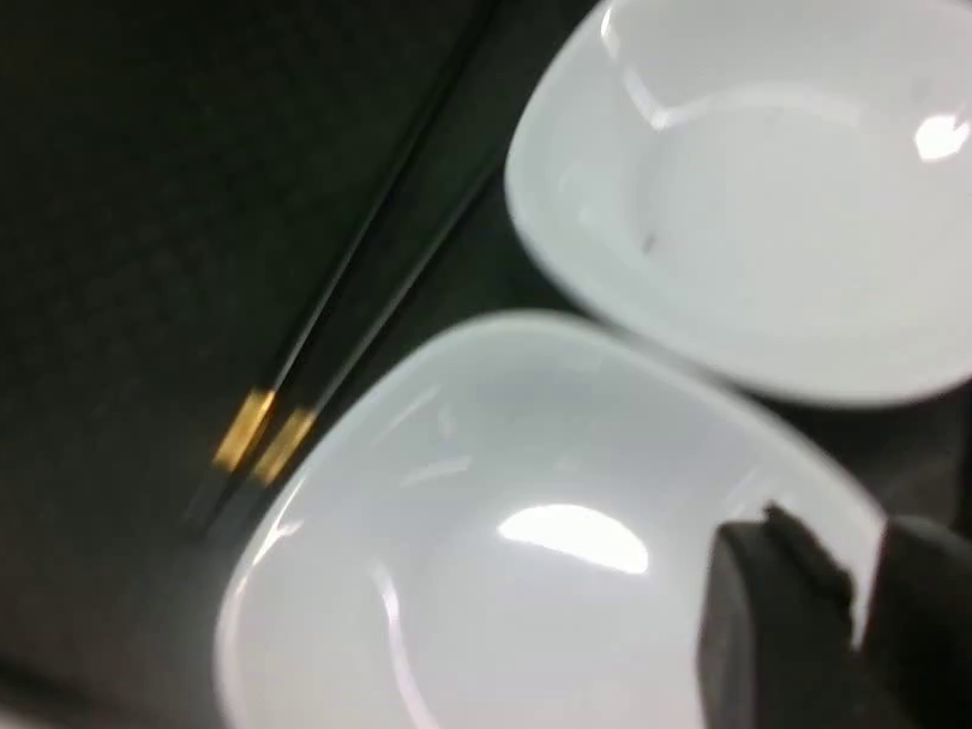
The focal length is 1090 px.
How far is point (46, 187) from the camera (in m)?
0.328
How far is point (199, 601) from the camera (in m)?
0.263
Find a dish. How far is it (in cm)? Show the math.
Pixel: (466, 586)
Opposite edges: (264, 520), (883, 520)
Apparent size = 883 - 264 = 619 px
Actual size ~ 13.0 cm
Distance from the camera = focal length * actual size / apparent size = 1090 * 13.0 / 619 = 22.9 cm
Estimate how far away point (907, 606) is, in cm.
9.6
